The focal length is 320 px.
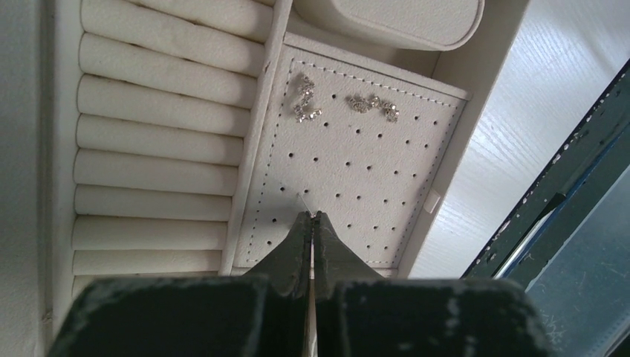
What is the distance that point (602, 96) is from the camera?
31.4 centimetres

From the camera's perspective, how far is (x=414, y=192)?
171mm

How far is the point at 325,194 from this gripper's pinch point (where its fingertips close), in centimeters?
1.3

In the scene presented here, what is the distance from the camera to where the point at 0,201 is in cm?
10.2

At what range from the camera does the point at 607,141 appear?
13.44 inches

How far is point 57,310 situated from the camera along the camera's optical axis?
12.6cm

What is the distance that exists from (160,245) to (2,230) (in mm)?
51

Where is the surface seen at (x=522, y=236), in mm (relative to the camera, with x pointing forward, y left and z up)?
(359, -233, -65)

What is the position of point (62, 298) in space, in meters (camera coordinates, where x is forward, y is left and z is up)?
(0.127, 0.102, -0.048)

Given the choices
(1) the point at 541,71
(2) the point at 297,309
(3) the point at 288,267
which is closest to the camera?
(2) the point at 297,309

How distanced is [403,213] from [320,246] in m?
0.088

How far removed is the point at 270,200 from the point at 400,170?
2.65 inches

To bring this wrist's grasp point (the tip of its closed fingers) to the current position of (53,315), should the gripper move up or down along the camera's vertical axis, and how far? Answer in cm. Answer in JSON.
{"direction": "down", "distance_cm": 3.6}

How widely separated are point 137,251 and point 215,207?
38 mm

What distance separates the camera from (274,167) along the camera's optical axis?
139 millimetres

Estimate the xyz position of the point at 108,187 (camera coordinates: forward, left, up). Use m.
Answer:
(0.125, 0.083, -0.003)

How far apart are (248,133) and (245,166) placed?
1.4cm

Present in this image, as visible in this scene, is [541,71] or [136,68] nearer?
[136,68]

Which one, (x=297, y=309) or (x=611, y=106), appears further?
(x=611, y=106)

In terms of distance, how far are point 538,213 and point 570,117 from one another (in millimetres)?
106

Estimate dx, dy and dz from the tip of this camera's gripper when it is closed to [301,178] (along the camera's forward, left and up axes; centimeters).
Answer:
(-0.4, 0.5, 1.8)

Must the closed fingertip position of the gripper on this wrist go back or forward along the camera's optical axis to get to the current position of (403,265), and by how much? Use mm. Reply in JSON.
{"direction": "forward", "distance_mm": 36}

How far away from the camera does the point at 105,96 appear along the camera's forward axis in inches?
4.41

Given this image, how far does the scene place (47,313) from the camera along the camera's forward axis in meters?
0.124

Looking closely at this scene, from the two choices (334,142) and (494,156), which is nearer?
(334,142)

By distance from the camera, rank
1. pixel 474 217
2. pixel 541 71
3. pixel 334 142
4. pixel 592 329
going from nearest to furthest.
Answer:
pixel 334 142, pixel 541 71, pixel 474 217, pixel 592 329

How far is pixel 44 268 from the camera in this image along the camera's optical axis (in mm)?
116
